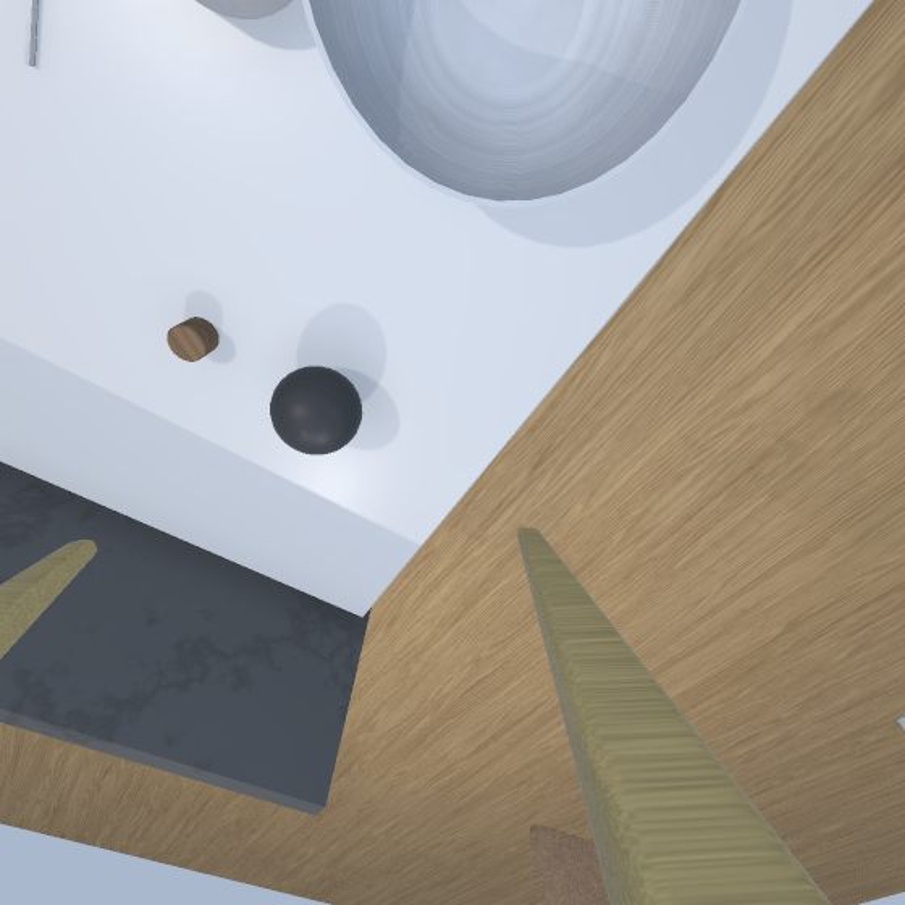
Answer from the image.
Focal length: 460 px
Which gripper-frame move puts the fingers right at the hex key at pixel (31, 33) in millimetres? No need to be exact.
Answer:
Left: 190 millimeters; up: 167 millimeters; forward: 252 millimeters
Which gripper-frame move puts the fingers right at the point at (75, 737) in millimetres? No need to be exact.
Answer:
Left: 230 millimeters; down: 258 millimeters; forward: 113 millimeters
how much to nudge the hand left or right for the cylinder at pixel (193, 338)
(in millimetres) No need to be exact.
Answer:
Left: 139 millimeters
how much further does the gripper need to advance to be level with the ball at pixel (315, 411)
(in millimetres) No need to be exact.
Answer:
197 millimeters
Camera distance of the cylinder at pixel (193, 338) in millimetres? No need to be exact.
Answer:
328 millimeters
What's the lateral misalignment of the point at (404, 445) relative to the jaws in millimetres? No need to be exact.
Answer:
Right: 7 millimeters
